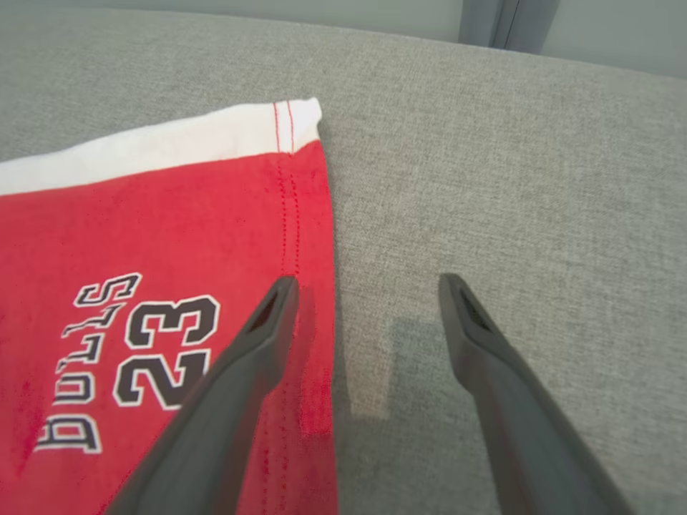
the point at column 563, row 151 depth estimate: 5.2 inches
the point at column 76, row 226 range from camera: 5.6 inches
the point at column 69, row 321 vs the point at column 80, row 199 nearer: the point at column 69, row 321
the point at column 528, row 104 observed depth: 5.7 inches
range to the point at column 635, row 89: 5.6 inches
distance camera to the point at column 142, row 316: 4.8 inches
